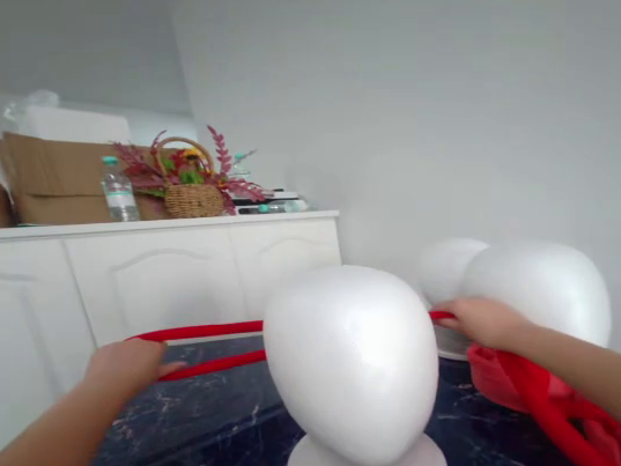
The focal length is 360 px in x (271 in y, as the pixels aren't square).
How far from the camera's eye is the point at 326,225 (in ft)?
4.082

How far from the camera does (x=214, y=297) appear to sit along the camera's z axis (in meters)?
1.007

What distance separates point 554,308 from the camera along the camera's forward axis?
43.0 centimetres

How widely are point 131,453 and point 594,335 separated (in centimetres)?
61.3

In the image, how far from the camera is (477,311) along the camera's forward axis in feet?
1.222

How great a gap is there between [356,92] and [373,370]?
3.980 feet

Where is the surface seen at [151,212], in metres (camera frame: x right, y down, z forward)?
(-0.430, -0.067, 1.027)

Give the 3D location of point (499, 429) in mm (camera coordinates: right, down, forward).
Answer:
(231, 316, 392)

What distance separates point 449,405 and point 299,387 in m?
0.315

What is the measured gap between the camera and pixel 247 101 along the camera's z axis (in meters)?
1.596

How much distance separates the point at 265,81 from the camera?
5.033ft

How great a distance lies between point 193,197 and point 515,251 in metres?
0.790

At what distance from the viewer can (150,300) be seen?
3.020 ft

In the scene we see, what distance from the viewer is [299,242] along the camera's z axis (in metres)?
1.159

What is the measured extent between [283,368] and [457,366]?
467 mm

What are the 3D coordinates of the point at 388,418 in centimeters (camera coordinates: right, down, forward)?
(5.7, 18.1, 24.2)

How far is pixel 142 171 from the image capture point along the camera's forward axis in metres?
1.040
